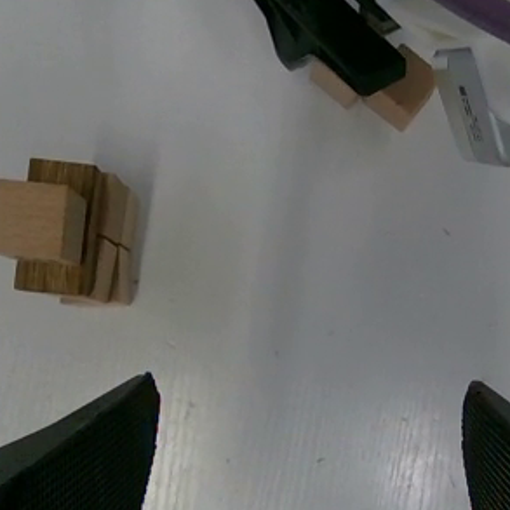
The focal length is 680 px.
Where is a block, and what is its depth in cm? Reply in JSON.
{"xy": [35, 225], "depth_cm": 27.3}
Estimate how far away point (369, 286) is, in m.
0.391
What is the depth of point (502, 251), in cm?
40.0
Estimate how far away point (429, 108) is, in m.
0.400
